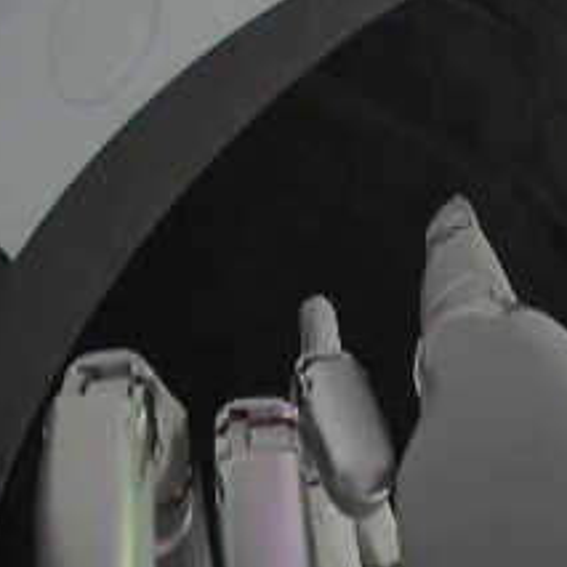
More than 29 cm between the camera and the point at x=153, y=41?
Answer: no
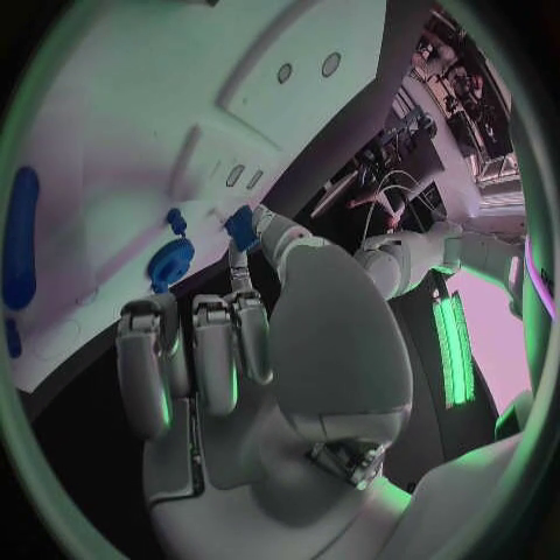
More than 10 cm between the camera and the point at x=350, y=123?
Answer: yes
